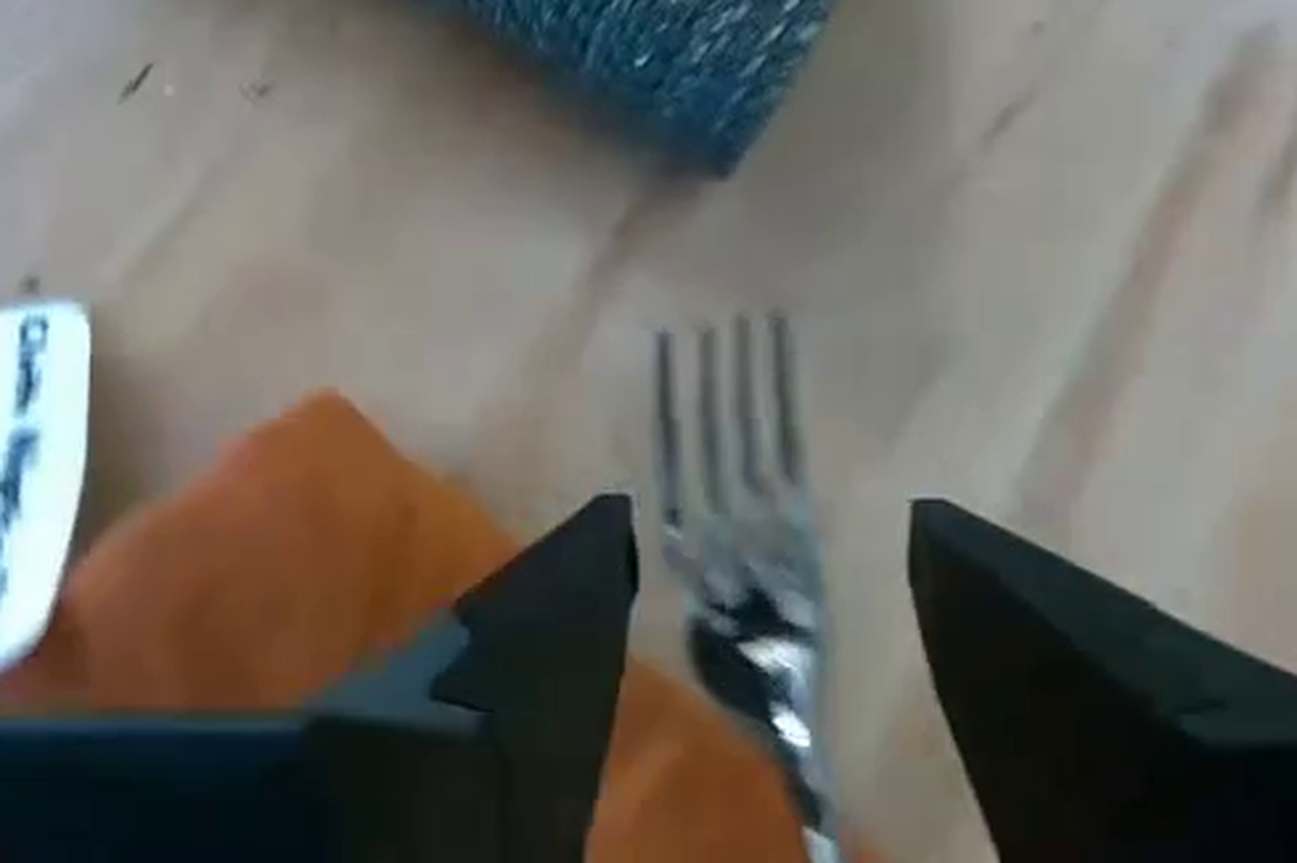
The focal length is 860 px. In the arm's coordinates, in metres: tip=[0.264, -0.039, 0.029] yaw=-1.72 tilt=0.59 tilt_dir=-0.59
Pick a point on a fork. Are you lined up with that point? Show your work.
Fork: pixel (731, 506)
Where the gripper would land: (691, 546)
Offset right in the image ≈ 0.007 m
Offset up in the image ≈ 0.007 m
Image right, in the arm's axes = (cos(yaw), sin(yaw)) = (cos(-1.72), sin(-1.72)) = (-0.149, -0.989)
Image up, in the arm's axes = (-sin(yaw), cos(yaw)) = (0.989, -0.149)
Move = offset right × image right + offset up × image up = 0.007 × (-0.149, -0.989) + 0.007 × (0.989, -0.149) = (0.006, -0.008) m
Target = tip + move = (0.264, -0.039) + (0.006, -0.008) = (0.270, -0.047) m
Length of the move = √(0.006² + (-0.008)²) = 0.010 m
Lined up (within 0.02 m)? 0.010 < 0.02, so yes
